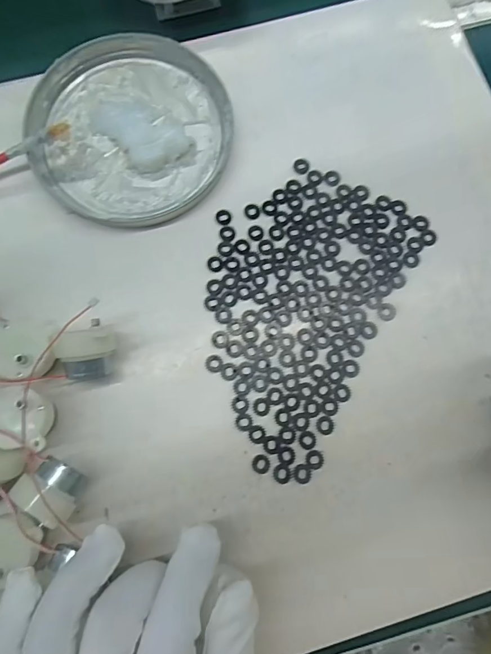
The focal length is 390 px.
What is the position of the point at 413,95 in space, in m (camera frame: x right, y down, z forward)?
(0.113, -0.156, 0.265)

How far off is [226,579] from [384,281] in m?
0.185

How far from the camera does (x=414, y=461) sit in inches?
8.92

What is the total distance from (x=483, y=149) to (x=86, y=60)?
274 mm

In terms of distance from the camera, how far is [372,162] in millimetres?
260

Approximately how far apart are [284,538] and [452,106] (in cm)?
29.3

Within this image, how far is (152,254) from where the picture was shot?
250 millimetres

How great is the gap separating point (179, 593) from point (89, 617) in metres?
0.039

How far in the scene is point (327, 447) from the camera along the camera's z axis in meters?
0.226

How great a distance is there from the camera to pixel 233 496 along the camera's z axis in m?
0.221

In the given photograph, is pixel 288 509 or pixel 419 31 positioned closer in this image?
pixel 288 509

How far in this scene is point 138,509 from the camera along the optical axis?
22.1 centimetres

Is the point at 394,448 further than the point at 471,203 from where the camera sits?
No

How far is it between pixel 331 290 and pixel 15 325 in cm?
18.4

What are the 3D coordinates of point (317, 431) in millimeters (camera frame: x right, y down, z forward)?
(42, 61, 228)

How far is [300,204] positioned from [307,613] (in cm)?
23.6

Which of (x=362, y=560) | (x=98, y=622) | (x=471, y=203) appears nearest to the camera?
(x=98, y=622)

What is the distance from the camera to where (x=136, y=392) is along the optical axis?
234 mm

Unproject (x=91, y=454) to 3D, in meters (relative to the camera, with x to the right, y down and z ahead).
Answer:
(-0.089, 0.074, 0.228)

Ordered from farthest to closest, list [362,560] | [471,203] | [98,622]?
1. [471,203]
2. [362,560]
3. [98,622]

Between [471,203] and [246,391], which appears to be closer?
[246,391]

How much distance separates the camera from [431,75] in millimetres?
267

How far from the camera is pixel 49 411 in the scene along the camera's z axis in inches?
8.38
